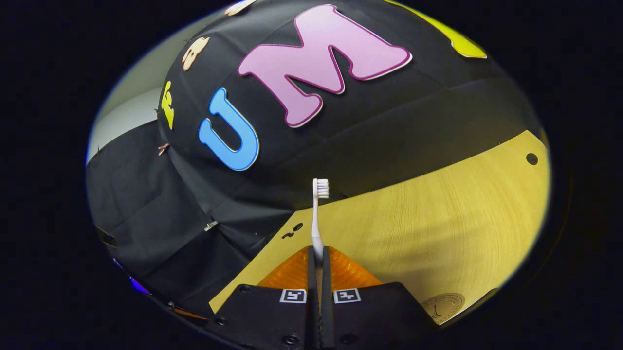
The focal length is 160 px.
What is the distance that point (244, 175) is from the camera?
0.61 meters

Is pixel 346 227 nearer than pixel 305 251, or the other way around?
pixel 305 251

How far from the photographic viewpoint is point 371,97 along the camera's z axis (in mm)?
279

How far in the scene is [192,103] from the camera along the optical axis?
0.43 metres

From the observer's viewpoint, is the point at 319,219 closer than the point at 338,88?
No

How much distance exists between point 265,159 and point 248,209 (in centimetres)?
43.1

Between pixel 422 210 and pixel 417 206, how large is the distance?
0.02 meters

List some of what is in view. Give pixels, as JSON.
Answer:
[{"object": "toothbrush", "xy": [316, 230]}]

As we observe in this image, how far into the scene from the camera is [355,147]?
0.38 metres

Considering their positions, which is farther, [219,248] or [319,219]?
[219,248]

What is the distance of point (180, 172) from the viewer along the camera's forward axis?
29.57 inches

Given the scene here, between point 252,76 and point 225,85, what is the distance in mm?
115

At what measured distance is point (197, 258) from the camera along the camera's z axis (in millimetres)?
664

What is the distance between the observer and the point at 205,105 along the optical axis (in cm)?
42.2

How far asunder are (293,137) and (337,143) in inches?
4.82

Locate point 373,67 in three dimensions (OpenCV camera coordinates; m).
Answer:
(0.125, -0.264, 0.225)

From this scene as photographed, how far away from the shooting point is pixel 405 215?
0.30 metres

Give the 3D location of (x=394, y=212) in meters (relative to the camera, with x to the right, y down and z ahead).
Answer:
(0.201, 0.092, 0.339)
